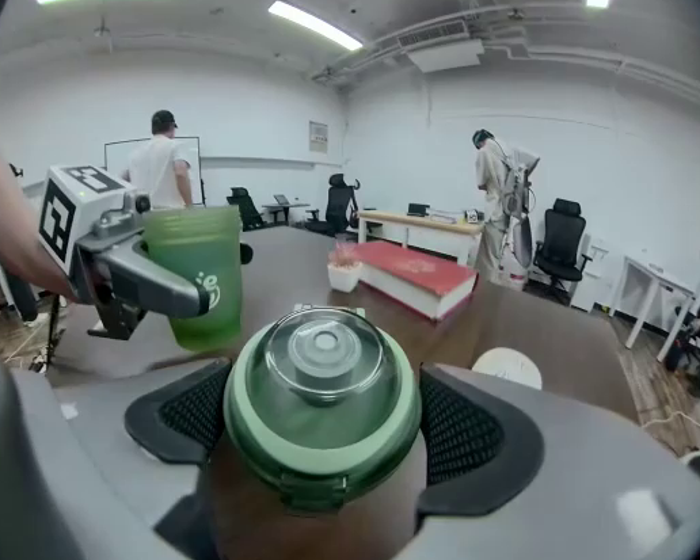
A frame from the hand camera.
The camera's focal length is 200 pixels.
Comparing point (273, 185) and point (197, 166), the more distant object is point (273, 185).
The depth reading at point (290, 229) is 0.94 m.
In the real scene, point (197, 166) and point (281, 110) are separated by 1.73 m, point to point.
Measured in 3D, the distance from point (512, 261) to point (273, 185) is 3.63 m.
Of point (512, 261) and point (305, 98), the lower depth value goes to point (512, 261).
